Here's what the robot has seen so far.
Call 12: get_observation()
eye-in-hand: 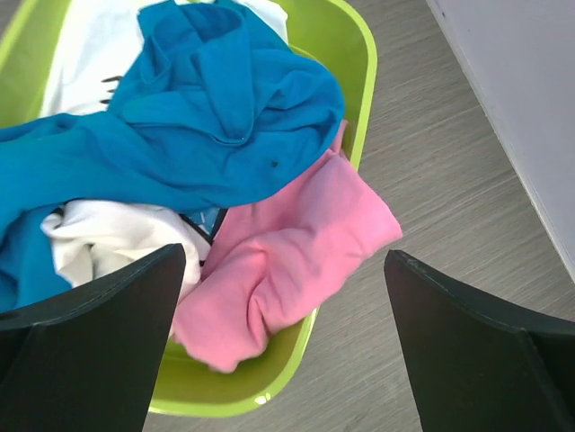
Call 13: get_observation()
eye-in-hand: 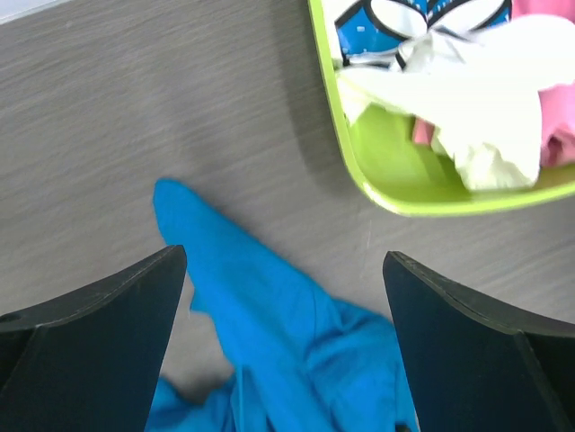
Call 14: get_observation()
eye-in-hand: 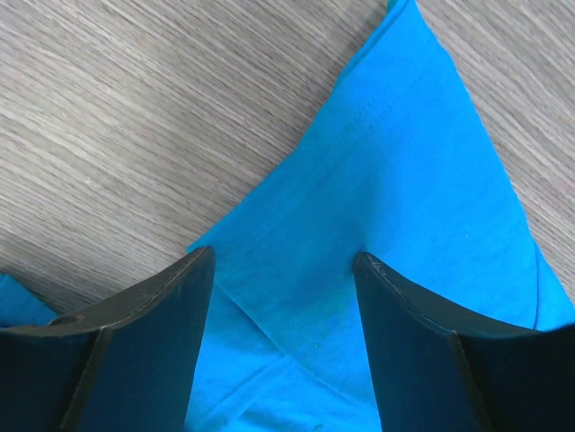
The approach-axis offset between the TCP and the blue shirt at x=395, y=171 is 0.029 m.
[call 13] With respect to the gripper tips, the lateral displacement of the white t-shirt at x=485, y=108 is 0.156 m right.
